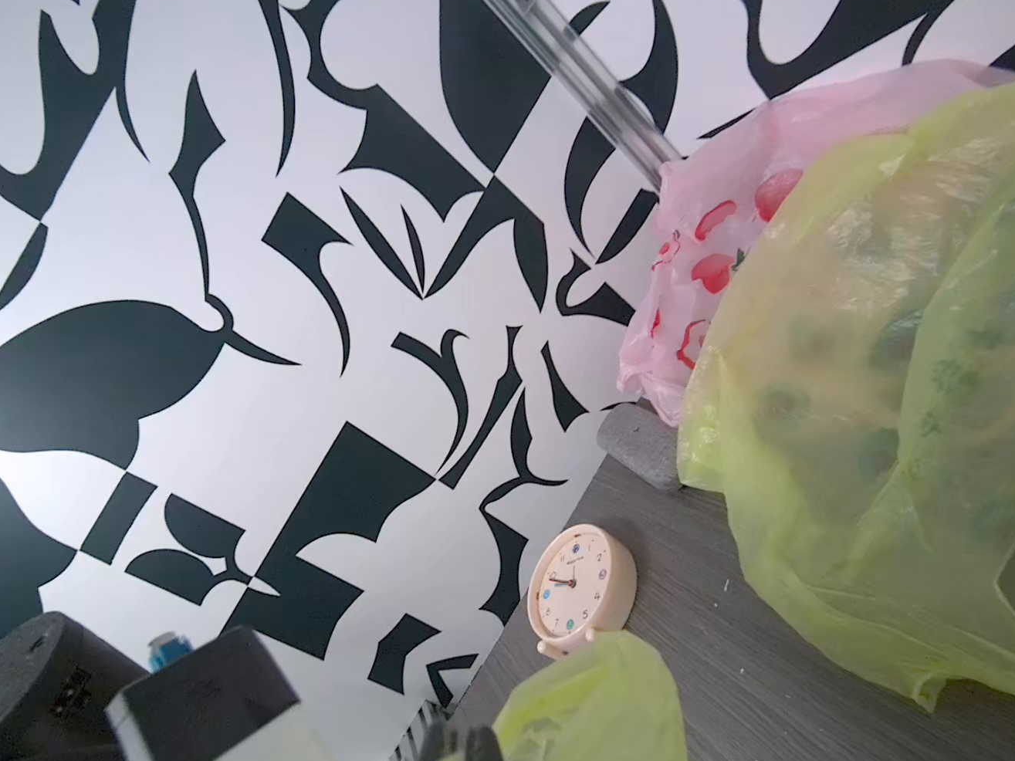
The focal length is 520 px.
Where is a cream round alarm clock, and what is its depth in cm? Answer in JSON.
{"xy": [584, 580], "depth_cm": 53.5}
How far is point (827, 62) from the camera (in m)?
0.45
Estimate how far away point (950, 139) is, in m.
0.36
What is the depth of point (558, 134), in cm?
63.4
